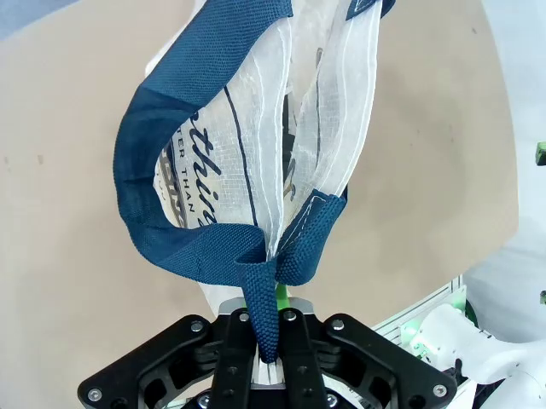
**Question:** Give me the range from the camera to the point at <409, 376>.
1. 0.169 m
2. 0.038 m
3. 0.080 m
**Answer:** 3

**Question:** Tell which is farther away: the point at <241, 356> or the point at <42, 132>.
1. the point at <42, 132>
2. the point at <241, 356>
**Answer:** 1

**Question:** Who's closer to the camera, the point at <41, 296> or the point at <446, 136>?
1. the point at <41, 296>
2. the point at <446, 136>
**Answer:** 1

